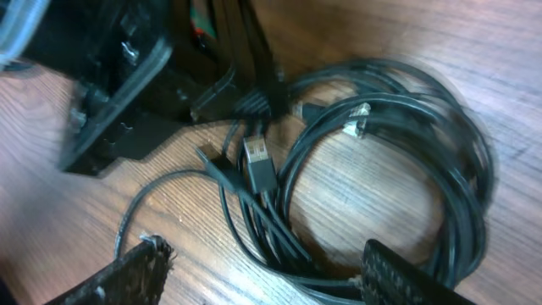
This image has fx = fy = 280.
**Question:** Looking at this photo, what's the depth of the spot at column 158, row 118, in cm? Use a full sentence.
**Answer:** The spot at column 158, row 118 has a depth from the camera of 7.9 cm.

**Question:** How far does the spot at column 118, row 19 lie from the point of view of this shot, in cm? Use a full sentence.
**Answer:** The spot at column 118, row 19 sits 7.8 cm from the camera.

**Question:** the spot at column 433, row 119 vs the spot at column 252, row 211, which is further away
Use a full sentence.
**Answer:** Of the spot at column 433, row 119 and the spot at column 252, row 211, the more remote from the camera is the spot at column 252, row 211.

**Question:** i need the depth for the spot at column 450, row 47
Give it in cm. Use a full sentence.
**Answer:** Measured from the camera, the spot at column 450, row 47 is 13.7 cm away.

